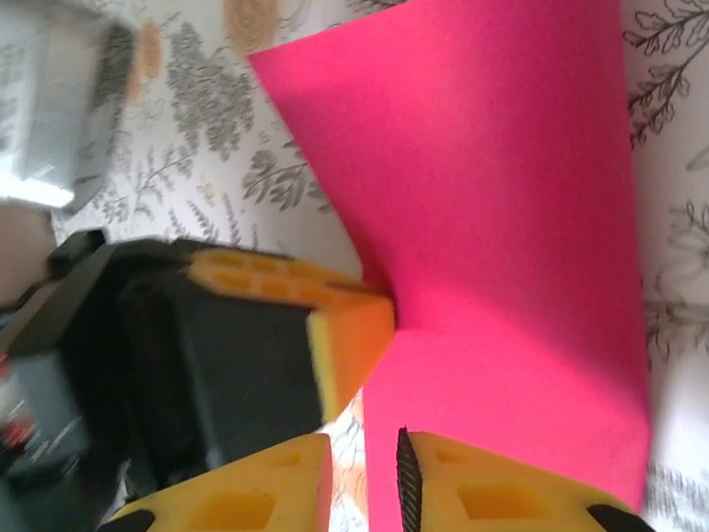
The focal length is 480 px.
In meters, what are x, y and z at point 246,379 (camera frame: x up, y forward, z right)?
(-0.029, 0.124, -0.028)

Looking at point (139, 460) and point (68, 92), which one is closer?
point (68, 92)

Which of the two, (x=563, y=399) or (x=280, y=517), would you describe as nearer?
(x=280, y=517)

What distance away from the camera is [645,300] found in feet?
0.329

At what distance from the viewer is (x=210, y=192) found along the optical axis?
0.798ft

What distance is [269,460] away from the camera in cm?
7.7

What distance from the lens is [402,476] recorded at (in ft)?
0.284

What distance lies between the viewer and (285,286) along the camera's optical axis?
0.139 meters

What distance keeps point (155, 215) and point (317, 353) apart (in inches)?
8.80

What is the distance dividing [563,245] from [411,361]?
0.067 m

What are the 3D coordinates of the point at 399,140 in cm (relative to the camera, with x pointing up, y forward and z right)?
(3.5, 13.3, 1.2)

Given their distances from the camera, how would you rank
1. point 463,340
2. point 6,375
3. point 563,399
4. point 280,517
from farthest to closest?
point 463,340 > point 563,399 > point 6,375 > point 280,517

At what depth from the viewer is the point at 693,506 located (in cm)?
10.1

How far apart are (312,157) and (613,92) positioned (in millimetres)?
95

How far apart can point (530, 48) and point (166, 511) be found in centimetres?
10.6

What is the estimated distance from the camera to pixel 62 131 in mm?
96

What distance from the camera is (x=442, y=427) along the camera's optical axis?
0.152 metres

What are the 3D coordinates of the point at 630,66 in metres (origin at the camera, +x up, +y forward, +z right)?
(0.039, 0.094, 0.054)

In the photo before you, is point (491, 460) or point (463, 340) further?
point (463, 340)

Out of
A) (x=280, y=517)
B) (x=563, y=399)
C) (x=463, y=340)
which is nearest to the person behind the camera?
(x=280, y=517)

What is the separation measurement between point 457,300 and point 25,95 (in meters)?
0.109

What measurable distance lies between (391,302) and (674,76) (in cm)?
9.5

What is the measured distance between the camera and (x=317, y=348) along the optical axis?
12.7cm
